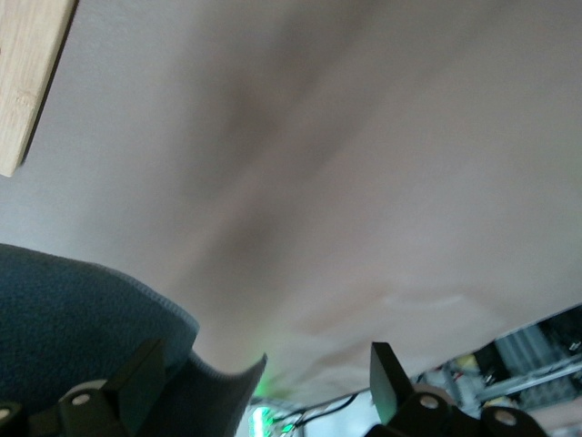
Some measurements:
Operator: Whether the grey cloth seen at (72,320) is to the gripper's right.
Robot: No
